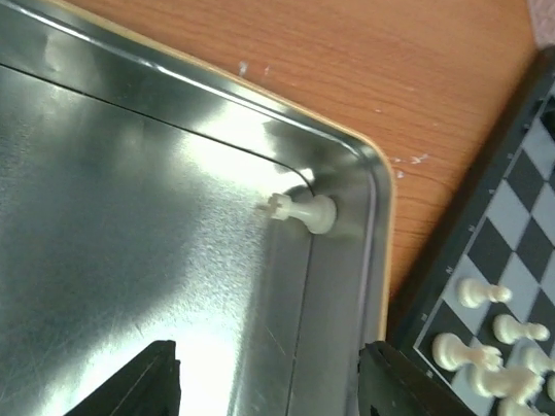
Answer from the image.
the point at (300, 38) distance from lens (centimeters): 21.3
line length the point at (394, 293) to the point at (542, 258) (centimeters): 11.6
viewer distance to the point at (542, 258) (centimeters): 26.0
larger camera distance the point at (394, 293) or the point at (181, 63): point at (394, 293)
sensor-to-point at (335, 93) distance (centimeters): 21.9
